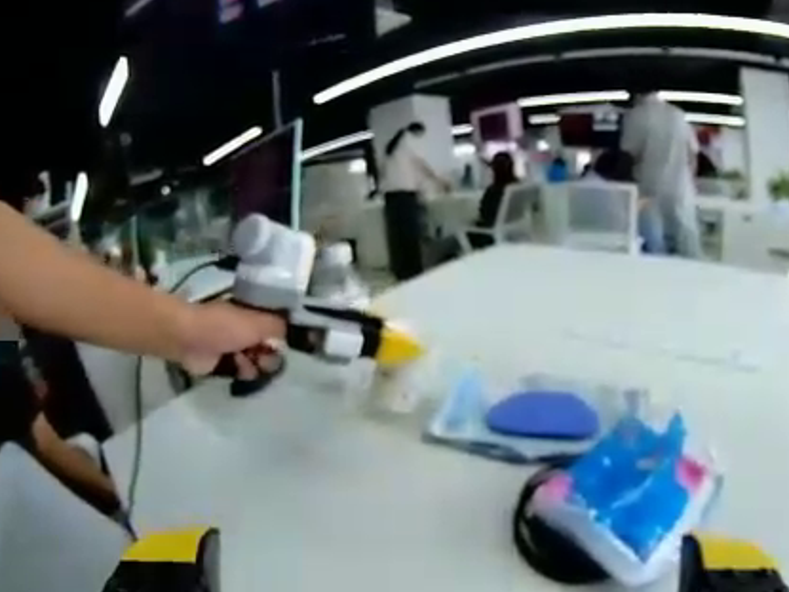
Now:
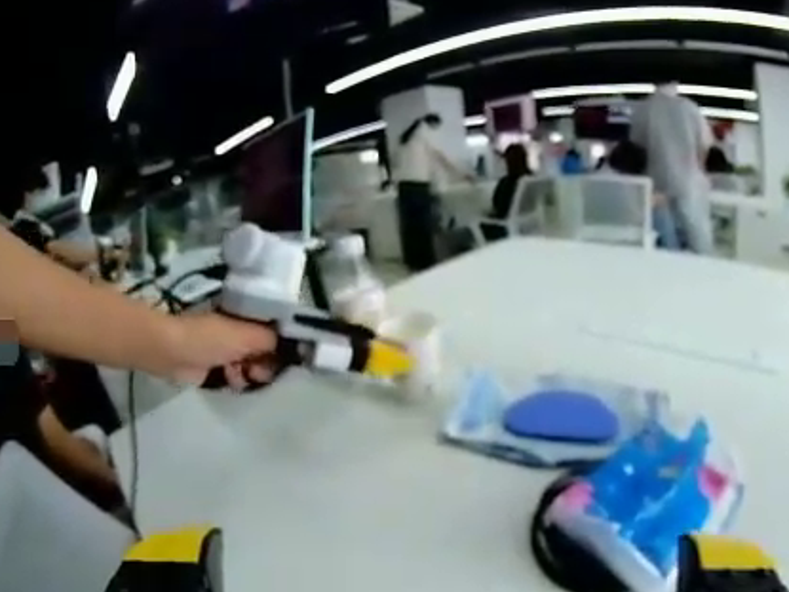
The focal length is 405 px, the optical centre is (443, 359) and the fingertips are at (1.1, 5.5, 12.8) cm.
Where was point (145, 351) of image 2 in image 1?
[157, 336]
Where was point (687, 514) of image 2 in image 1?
[664, 503]
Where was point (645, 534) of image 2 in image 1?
[622, 522]
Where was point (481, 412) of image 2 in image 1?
[466, 412]
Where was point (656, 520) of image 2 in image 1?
[633, 508]
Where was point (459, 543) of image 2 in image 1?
[446, 539]
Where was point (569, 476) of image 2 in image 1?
[549, 470]
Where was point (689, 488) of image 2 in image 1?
[666, 478]
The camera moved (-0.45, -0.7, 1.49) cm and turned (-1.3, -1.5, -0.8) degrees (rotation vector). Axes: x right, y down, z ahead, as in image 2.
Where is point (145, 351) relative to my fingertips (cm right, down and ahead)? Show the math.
Same point in image 1: (157, 336)
Lens distortion: too large to triangulate
Depth ≈ 24.2 cm
Right of the camera ≈ -22.3 cm
Down from the camera ≈ -0.6 cm
Offset = (right, down, depth) - fingertips = (-22.3, -0.6, 24.2) - (1.1, 5.5, 12.8) = (-23.4, -6.1, 11.4) cm
Would closing now pinch that exact spot? no
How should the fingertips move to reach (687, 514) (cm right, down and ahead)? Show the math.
Same point in image 1: (664, 503)
Lens distortion: too large to triangulate
Depth ≈ 21.8 cm
Right of the camera ≈ 16.2 cm
Down from the camera ≈ 10.3 cm
Offset = (right, down, depth) - fingertips = (16.2, 10.3, 21.8) - (1.1, 5.5, 12.8) = (15.1, 4.8, 9.0) cm
Would closing now pinch that exact spot? no
